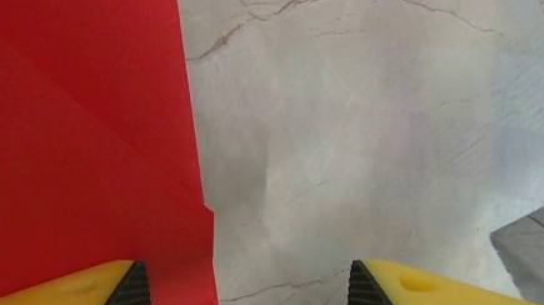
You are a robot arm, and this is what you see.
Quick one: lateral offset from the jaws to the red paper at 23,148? The arm's lateral step to align the jaws with the red paper at 23,148 is 3.5 centimetres left.
